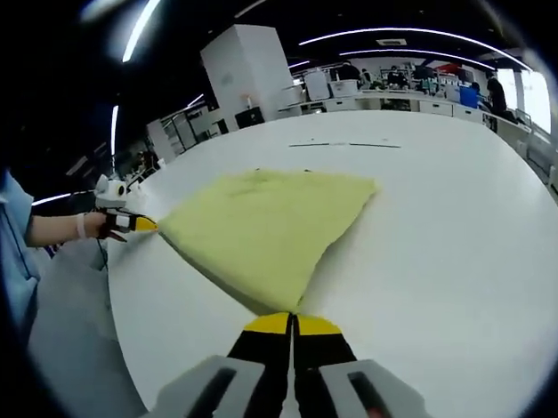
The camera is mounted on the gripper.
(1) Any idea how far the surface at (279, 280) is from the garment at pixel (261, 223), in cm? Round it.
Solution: 8 centimetres.
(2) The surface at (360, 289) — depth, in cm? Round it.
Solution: 13 centimetres.
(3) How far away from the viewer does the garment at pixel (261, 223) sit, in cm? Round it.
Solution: 21 centimetres.
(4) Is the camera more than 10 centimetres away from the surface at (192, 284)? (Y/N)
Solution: Y.
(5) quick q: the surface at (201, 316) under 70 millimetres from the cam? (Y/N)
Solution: N.
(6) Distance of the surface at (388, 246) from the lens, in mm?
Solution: 148 millimetres.
